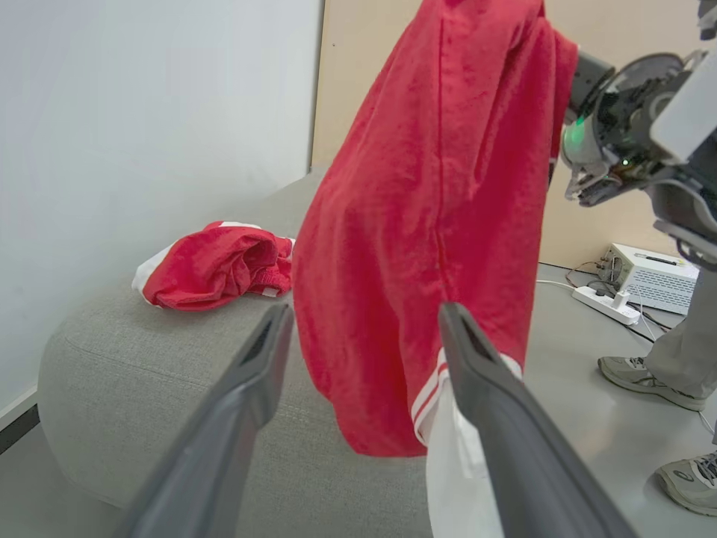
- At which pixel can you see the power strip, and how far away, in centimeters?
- (x=606, y=302), 132.7 cm
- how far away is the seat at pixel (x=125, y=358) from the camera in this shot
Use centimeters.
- roughly 37.7 cm
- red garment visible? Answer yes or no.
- yes
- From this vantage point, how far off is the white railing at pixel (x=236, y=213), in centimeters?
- no white railing in view
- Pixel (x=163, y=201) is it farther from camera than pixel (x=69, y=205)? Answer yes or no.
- yes
